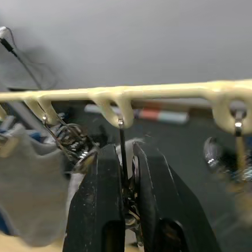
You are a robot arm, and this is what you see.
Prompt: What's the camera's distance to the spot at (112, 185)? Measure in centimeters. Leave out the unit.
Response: 6.8

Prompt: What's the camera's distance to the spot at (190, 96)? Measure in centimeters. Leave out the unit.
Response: 7.8

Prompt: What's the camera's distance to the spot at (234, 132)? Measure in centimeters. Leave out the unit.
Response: 8.0

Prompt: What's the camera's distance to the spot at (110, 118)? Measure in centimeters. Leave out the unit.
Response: 9.9

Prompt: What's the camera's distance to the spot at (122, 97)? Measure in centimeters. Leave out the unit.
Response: 8.2

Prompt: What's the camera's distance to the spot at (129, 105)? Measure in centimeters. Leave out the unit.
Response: 8.9

